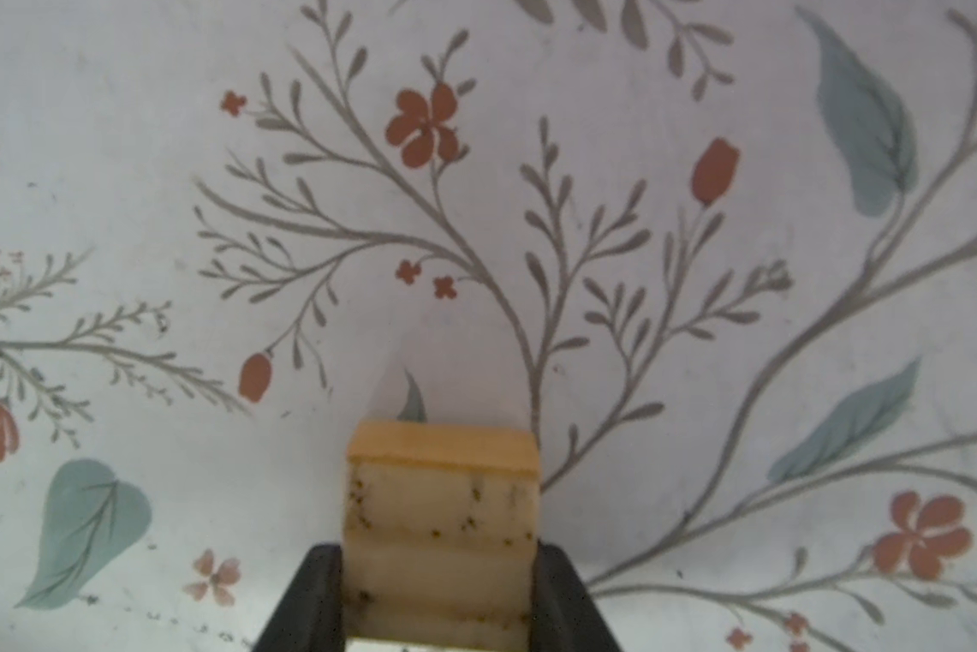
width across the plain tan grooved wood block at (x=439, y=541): 0.03 meters
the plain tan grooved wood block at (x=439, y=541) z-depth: 0.09 meters
